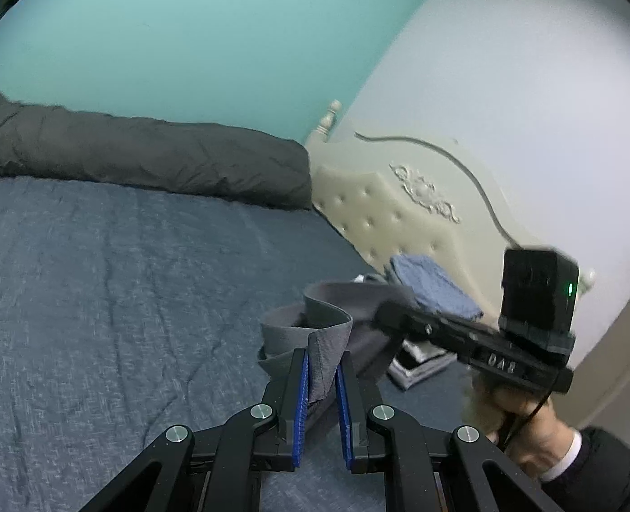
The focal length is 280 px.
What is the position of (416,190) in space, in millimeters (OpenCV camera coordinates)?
(402, -270, 1053)

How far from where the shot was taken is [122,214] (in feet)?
2.186

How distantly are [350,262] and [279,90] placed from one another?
2.924 ft

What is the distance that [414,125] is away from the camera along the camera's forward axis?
1065mm

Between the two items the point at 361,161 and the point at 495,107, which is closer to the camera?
the point at 495,107

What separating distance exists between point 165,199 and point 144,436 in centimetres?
76.8

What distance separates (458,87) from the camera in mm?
954

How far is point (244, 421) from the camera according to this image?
0.223 feet

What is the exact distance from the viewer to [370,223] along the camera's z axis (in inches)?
46.48

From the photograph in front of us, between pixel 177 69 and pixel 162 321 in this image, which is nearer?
pixel 162 321

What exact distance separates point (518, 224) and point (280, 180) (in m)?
0.932

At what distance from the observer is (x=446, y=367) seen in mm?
781

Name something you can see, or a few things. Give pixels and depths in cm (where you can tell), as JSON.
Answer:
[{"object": "bed", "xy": [94, 292], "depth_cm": 43.5}, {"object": "grey garment", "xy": [315, 332]}]

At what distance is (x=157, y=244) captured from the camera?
0.662 meters

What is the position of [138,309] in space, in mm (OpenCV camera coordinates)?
(-354, 98, 472)

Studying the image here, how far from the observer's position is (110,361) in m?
0.351

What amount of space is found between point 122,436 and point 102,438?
0.034 m

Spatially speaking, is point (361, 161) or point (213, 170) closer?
point (213, 170)
